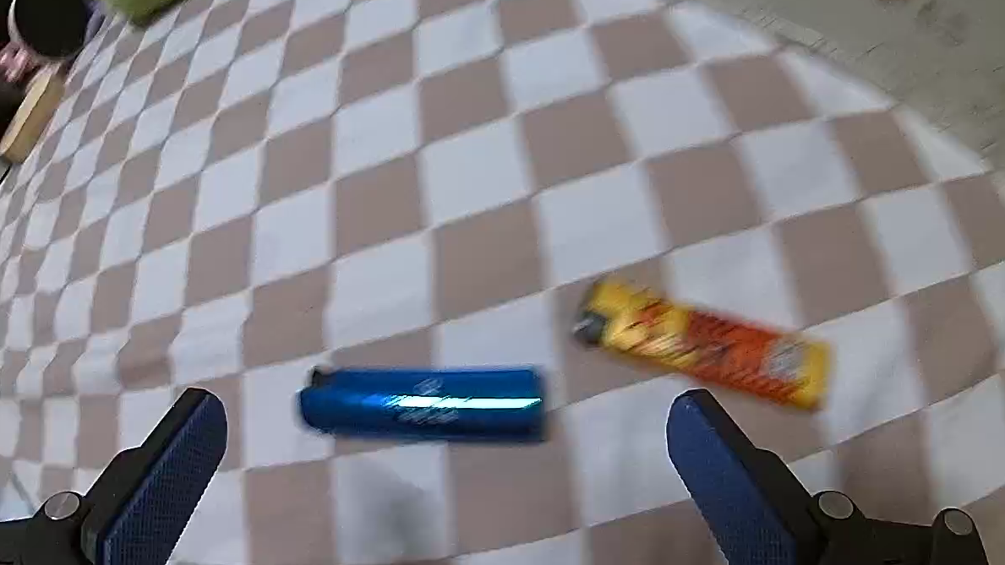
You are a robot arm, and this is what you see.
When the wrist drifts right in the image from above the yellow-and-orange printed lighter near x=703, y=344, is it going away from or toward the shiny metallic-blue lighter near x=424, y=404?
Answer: Away from.
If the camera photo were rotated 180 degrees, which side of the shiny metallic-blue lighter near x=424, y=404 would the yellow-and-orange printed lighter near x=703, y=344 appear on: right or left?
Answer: Left.
